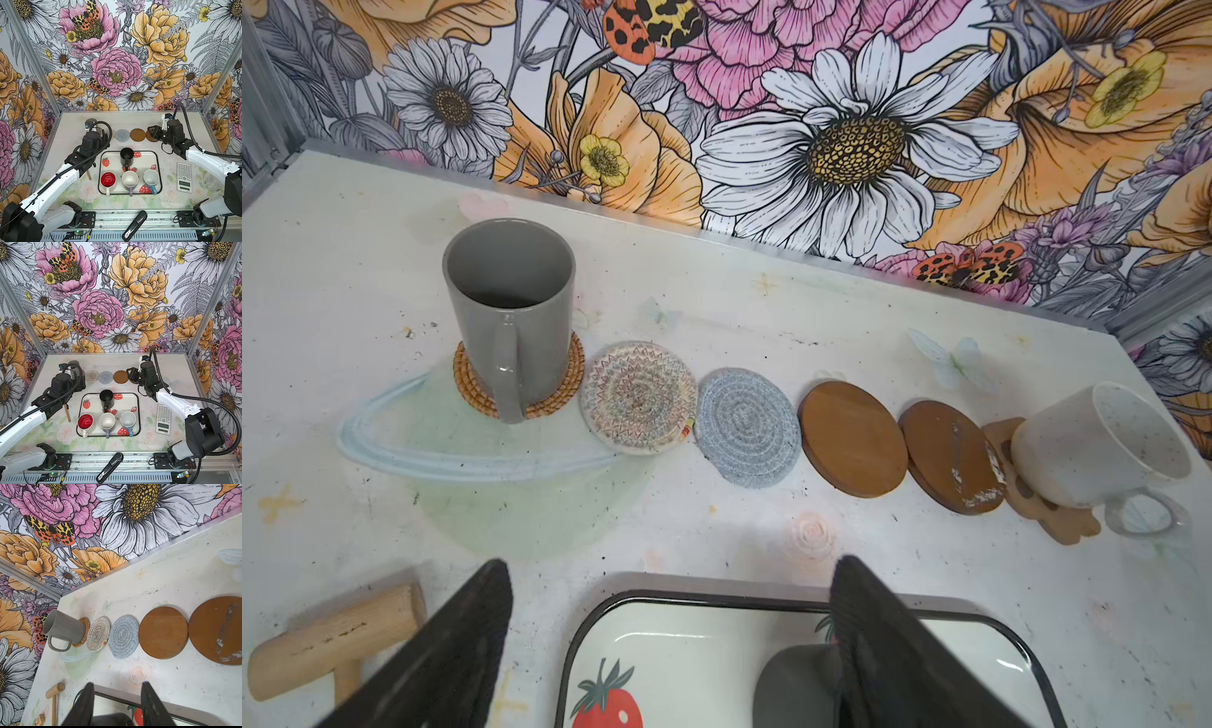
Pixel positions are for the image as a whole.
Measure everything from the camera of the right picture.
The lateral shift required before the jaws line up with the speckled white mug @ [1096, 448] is 36.7 cm to the right.
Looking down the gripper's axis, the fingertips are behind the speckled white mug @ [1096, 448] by 21.4 cm.
